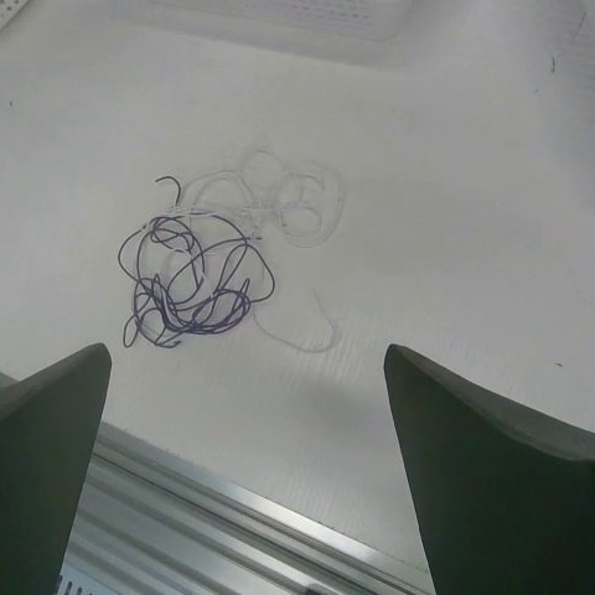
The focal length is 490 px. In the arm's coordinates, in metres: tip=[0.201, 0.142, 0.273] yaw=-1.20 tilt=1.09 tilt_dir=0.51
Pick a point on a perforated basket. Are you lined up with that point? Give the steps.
Perforated basket: at (371, 19)
Going straight down, the gripper lands at: (325, 382)
Error right in the image: about 0.053 m
Error up in the image: about 0.323 m
Image right, in the arm's axes = (cos(yaw), sin(yaw)) = (cos(-1.20), sin(-1.20)) = (0.362, -0.932)
Image up, in the arm's axes = (-sin(yaw), cos(yaw)) = (0.932, 0.362)
Move = error right * image right + error up * image up = 0.053 * (0.362, -0.932) + 0.323 * (0.932, 0.362) = (0.320, 0.068) m
Target = tip + move = (0.201, 0.142) + (0.320, 0.068) = (0.521, 0.210) m
Length of the move = sqrt(0.320^2 + 0.068^2) = 0.327 m
Lined up (within 0.02 m)? 0.327 >= 0.02, so no
